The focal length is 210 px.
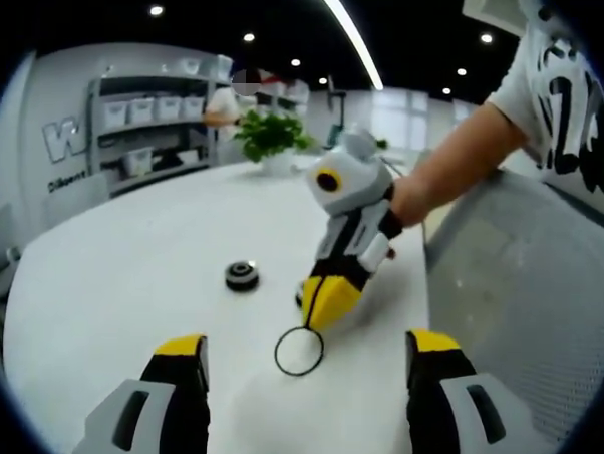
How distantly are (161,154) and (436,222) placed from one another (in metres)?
2.677

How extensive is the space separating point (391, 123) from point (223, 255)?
5.422 metres

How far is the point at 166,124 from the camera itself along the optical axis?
170.4 cm

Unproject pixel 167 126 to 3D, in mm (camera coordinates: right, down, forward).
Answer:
(-1735, -1324, 2129)

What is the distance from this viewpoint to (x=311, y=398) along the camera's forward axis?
12.4 centimetres

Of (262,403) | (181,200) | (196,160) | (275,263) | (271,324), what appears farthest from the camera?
(196,160)

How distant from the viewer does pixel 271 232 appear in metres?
0.391

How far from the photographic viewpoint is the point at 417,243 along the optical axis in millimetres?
359

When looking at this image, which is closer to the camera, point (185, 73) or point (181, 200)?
point (181, 200)

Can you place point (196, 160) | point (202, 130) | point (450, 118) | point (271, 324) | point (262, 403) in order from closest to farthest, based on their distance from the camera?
1. point (262, 403)
2. point (271, 324)
3. point (196, 160)
4. point (202, 130)
5. point (450, 118)

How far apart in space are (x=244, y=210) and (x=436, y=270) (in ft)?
1.426

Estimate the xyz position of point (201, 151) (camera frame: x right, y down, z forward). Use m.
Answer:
(-1.390, -1.061, 2.590)

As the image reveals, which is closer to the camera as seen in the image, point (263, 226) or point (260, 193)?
point (263, 226)

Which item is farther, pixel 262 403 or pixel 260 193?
pixel 260 193

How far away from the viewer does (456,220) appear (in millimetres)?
299

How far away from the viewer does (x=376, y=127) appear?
4.664 meters

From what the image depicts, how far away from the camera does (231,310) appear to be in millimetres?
209

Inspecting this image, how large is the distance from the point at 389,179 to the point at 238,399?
247mm

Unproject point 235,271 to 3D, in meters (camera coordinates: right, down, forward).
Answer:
(-0.079, 0.052, 0.241)

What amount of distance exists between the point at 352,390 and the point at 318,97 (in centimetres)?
589.0

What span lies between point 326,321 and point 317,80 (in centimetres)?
594.8

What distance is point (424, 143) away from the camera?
13.883ft

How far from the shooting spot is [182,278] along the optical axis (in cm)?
25.2
